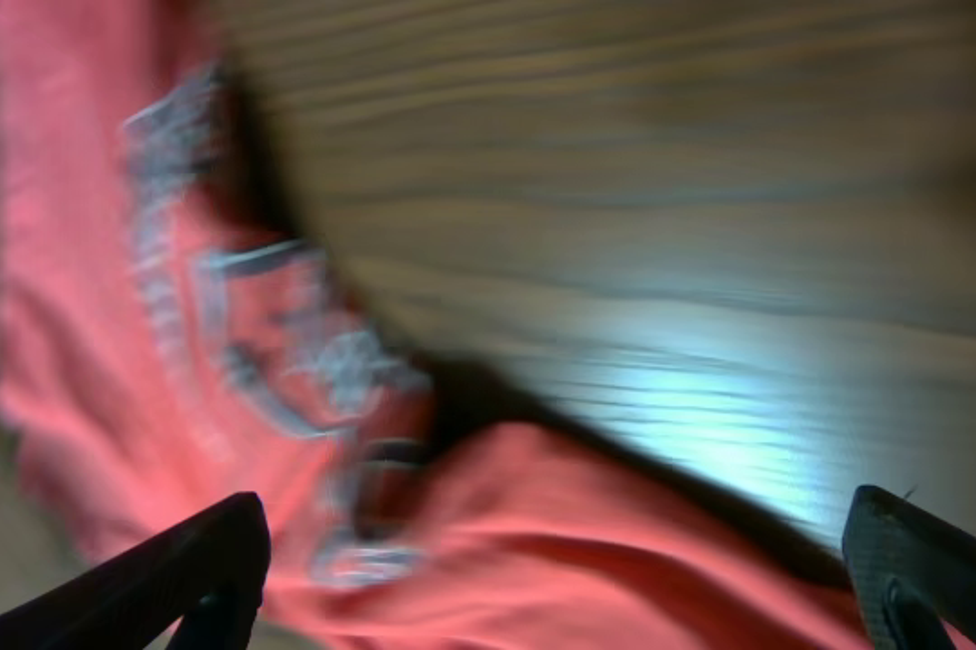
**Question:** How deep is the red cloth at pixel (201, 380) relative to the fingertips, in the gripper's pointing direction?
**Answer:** 13.4 centimeters

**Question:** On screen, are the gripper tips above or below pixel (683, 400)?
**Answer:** Below

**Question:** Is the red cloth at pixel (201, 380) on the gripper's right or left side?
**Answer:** Left

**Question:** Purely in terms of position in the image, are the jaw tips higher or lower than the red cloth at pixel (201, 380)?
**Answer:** Lower

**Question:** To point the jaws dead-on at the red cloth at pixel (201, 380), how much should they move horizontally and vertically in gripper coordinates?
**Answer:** Left 14.4 centimeters / down 4.9 centimeters

